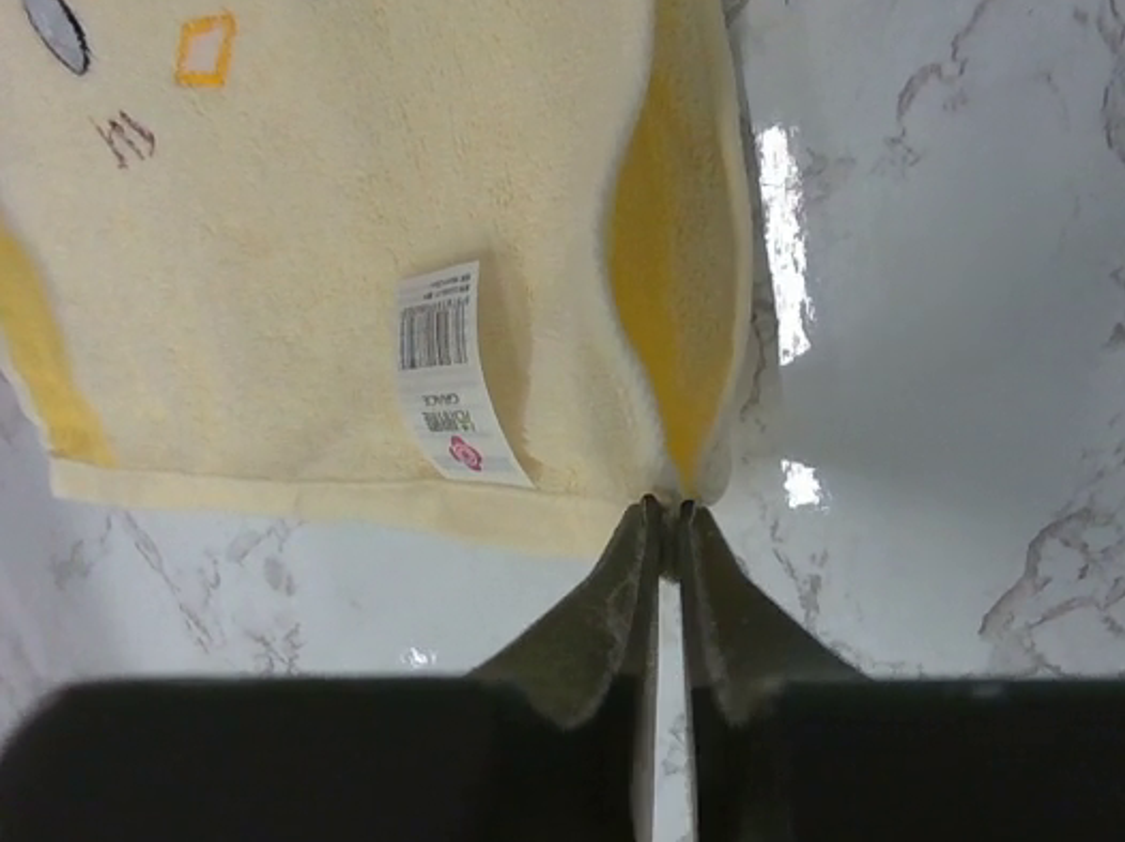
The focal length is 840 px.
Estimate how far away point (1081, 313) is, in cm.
13.1
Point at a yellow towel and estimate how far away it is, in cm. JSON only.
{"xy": [283, 107], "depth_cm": 17.6}
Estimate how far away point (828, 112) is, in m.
0.136
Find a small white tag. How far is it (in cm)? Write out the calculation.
Pixel: (443, 396)
Endpoints: (425, 275), (474, 481)
Apparent size = √((474 − 425)² + (481 − 275)²) = 212 px
Actual size ≈ 4.6 cm
Depth = focal length × actual size / apparent size = 840 × 4.6 / 212 = 18.2 cm
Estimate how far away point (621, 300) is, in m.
0.153
